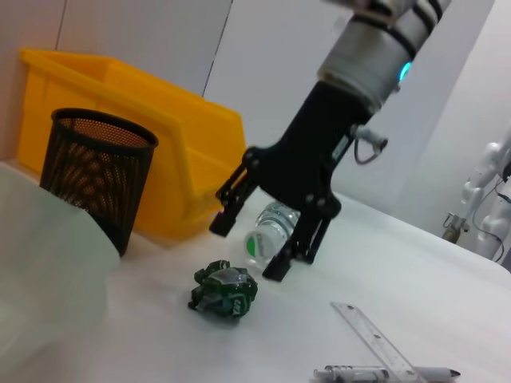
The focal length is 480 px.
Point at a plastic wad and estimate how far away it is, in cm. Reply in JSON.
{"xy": [223, 290], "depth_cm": 37.1}
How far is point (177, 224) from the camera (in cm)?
44.9
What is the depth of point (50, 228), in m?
0.342
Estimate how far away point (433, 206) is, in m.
2.419
